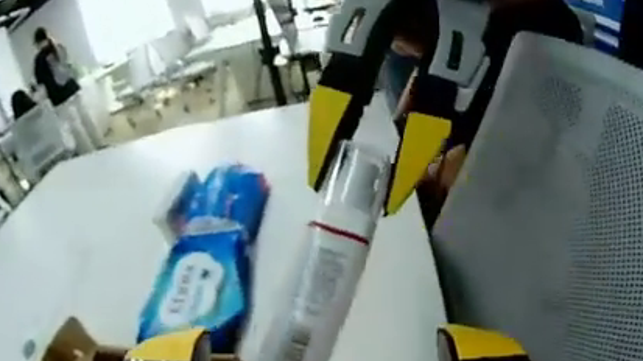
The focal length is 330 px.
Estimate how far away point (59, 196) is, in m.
0.70
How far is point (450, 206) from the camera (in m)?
0.36
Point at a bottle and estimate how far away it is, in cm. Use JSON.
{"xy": [296, 347], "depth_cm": 11.8}
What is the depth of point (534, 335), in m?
0.21
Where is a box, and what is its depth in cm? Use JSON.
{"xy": [72, 360], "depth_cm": 25.5}
